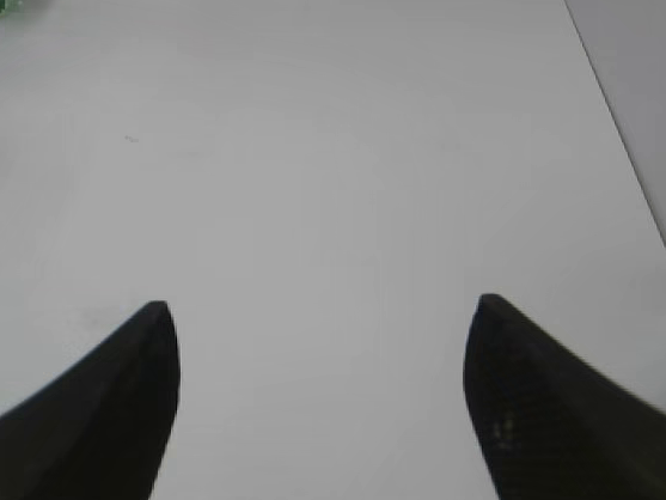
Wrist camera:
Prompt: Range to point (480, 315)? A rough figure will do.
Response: around 11 cm

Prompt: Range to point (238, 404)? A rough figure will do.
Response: around 35 cm

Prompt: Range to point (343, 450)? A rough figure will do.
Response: around 34 cm

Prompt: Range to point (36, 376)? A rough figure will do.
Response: around 35 cm

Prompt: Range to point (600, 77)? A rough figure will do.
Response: around 53 cm

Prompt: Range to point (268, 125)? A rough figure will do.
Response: around 47 cm

